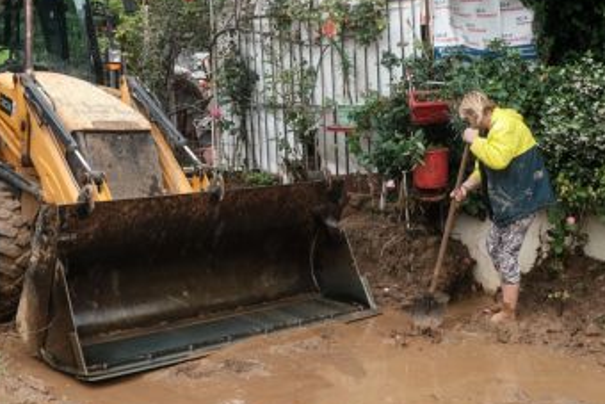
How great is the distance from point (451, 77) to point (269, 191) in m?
2.40

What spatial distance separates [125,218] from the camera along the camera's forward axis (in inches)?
245

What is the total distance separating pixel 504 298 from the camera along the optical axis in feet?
24.0

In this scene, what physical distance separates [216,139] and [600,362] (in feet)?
20.7

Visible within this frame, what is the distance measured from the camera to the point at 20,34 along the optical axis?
24.9ft

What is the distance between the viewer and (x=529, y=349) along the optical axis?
670 centimetres

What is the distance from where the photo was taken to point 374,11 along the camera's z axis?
999 centimetres

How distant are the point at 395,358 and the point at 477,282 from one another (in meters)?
2.07

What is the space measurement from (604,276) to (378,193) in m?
2.65

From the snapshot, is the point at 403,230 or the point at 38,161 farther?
the point at 403,230

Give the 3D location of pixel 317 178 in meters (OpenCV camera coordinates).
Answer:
(0.12, -0.19, 7.61)

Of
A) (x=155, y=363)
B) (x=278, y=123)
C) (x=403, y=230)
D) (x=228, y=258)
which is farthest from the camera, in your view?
(x=278, y=123)

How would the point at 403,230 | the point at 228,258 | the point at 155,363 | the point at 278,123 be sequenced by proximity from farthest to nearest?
the point at 278,123, the point at 403,230, the point at 228,258, the point at 155,363

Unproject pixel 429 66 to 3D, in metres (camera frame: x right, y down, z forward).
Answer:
(1.20, -1.28, 8.80)

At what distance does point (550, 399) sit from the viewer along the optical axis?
5.62m

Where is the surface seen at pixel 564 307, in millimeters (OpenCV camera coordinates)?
(2031, 809, 7340)

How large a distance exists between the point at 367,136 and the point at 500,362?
327cm

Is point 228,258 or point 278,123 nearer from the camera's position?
point 228,258

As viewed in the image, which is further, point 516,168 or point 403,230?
point 403,230

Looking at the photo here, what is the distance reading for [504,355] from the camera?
6.55 metres

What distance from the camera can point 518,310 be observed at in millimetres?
7465

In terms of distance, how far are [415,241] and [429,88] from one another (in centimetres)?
143

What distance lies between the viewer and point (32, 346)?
5992 millimetres
